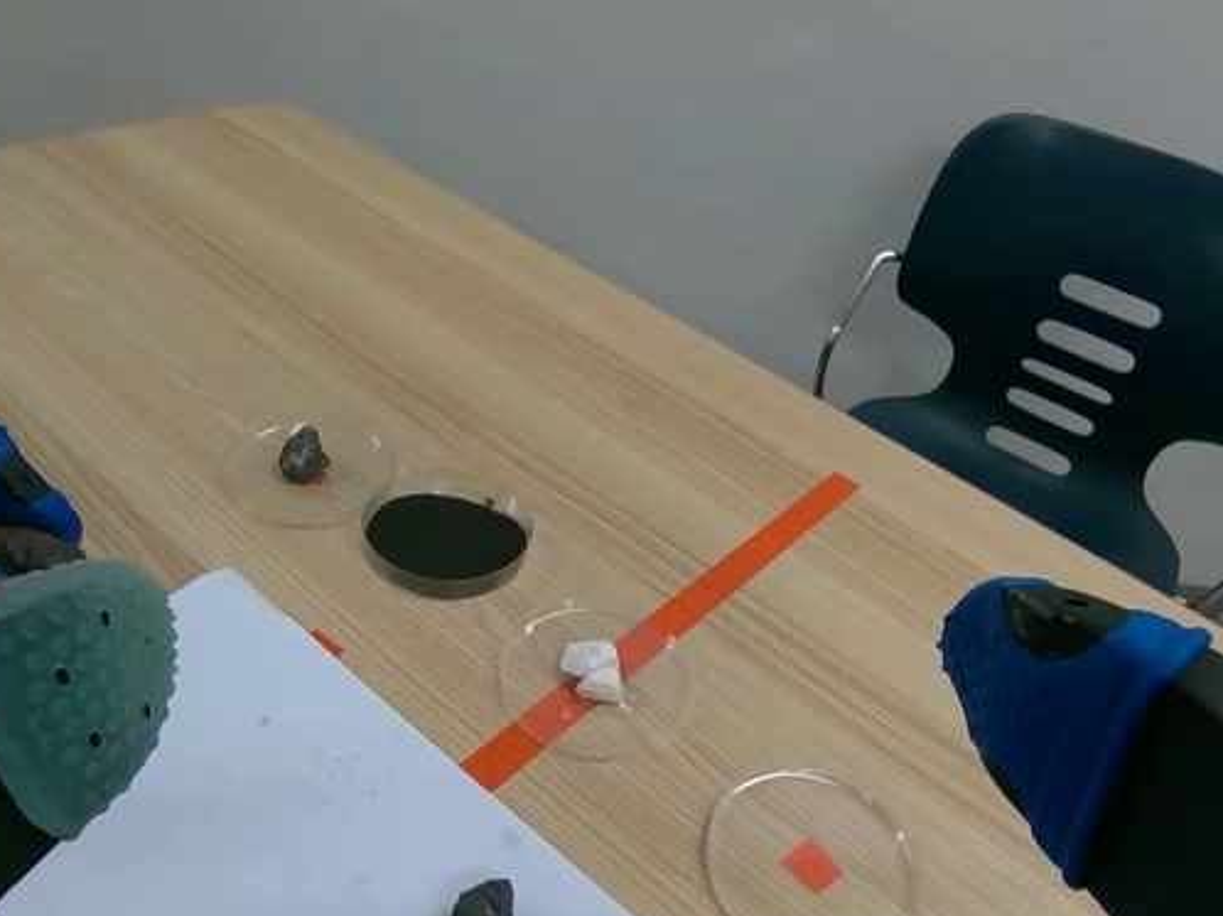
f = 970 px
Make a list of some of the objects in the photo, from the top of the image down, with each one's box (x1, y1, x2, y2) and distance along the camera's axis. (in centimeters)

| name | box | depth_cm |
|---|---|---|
| clear petri dish | [223, 415, 395, 528] | 54.8 |
| black rock | [278, 425, 332, 484] | 51.7 |
| petri dish with black powder | [363, 474, 533, 599] | 51.0 |
| clear petri dish | [499, 602, 690, 759] | 46.1 |
| white crumpled piece | [560, 641, 619, 680] | 45.7 |
| white crumpled piece | [575, 666, 624, 705] | 44.9 |

